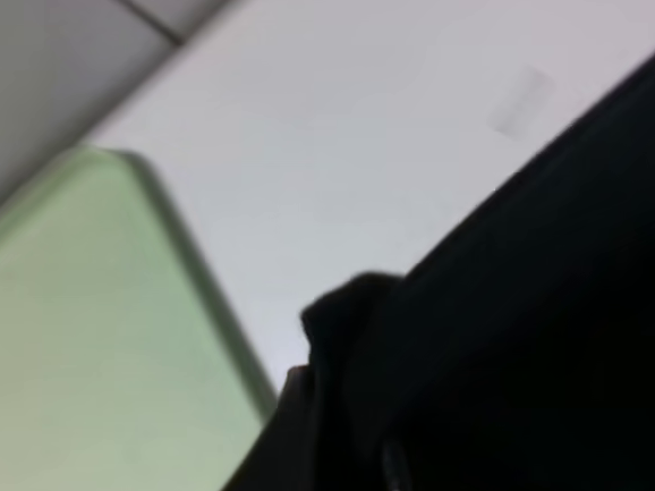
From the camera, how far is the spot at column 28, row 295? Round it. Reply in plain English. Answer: Close to 38 cm.
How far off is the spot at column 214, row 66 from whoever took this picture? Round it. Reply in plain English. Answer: About 36 cm.
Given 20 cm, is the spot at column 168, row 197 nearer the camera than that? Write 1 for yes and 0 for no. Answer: 0
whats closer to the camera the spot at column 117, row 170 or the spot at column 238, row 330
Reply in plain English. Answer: The spot at column 238, row 330.
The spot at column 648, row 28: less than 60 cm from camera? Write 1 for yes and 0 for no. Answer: 1
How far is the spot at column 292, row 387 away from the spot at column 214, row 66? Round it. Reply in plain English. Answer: 29 cm
